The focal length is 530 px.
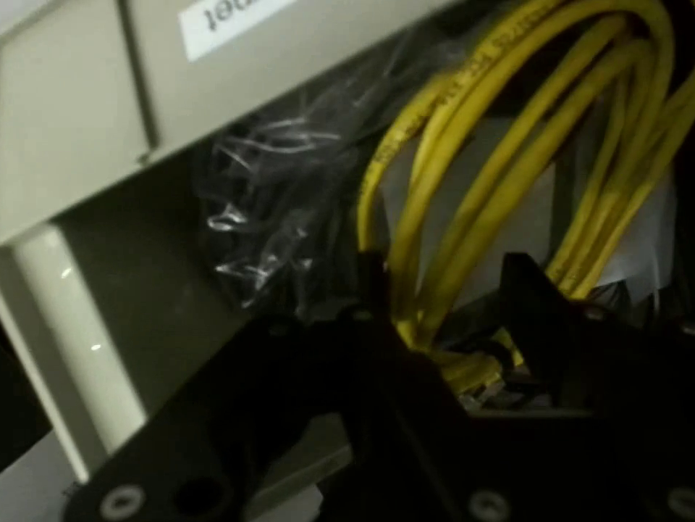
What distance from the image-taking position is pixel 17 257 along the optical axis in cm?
13.6

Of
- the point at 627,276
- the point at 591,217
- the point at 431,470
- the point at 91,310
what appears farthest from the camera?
the point at 627,276

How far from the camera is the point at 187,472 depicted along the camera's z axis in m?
0.082

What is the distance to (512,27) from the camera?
5.18 inches

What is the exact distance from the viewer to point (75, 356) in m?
0.136

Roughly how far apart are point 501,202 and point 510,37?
0.041 m

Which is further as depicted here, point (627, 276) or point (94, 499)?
point (627, 276)

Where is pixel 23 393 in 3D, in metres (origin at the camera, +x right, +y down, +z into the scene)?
(-0.134, 0.055, 0.222)

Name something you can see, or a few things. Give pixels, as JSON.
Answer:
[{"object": "grey labelled bin", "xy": [66, 122]}, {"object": "clear plastic bag", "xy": [277, 217]}, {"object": "yellow cable", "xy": [501, 196]}]

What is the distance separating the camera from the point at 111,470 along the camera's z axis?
0.262 feet

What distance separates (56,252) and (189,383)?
0.061 meters

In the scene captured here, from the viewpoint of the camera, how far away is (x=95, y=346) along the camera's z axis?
13.4 cm

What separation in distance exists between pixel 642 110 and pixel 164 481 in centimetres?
16.3

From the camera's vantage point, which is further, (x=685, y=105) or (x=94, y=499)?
(x=685, y=105)

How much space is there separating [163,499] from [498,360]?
0.423ft

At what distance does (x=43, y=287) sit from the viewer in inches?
5.36

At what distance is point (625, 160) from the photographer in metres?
0.166

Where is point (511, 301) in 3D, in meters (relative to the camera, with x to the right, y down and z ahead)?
(0.046, 0.011, 0.150)
